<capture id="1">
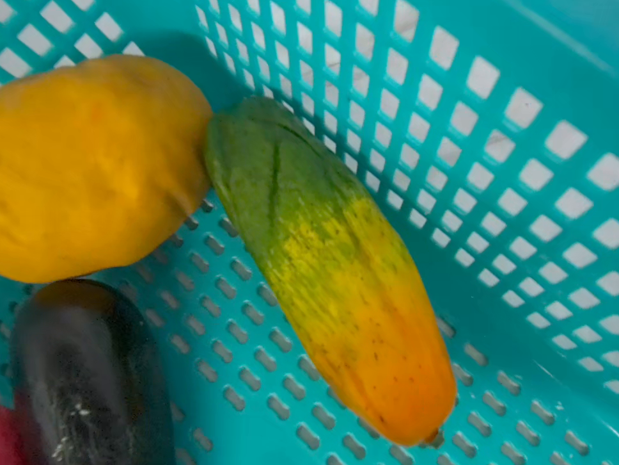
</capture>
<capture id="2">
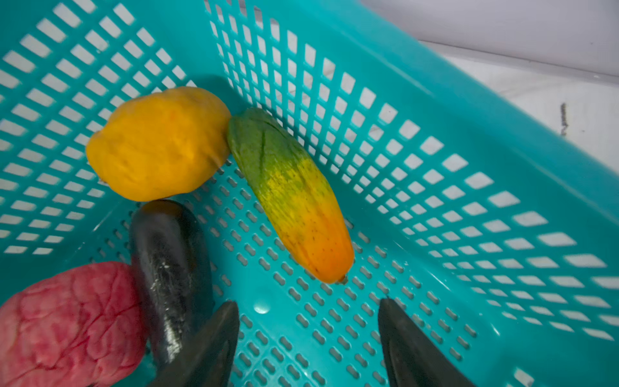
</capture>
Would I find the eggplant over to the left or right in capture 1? Left.
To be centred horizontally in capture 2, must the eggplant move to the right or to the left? Right.
